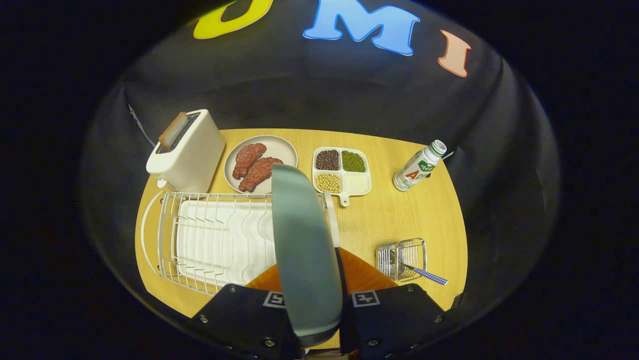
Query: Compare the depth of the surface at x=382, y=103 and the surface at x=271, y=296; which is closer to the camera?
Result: The surface at x=271, y=296.
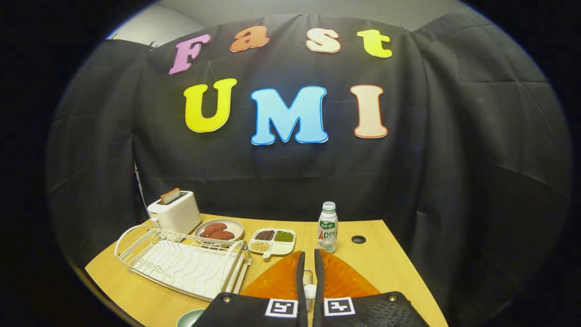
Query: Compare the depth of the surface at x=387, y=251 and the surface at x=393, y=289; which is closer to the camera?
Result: The surface at x=393, y=289.
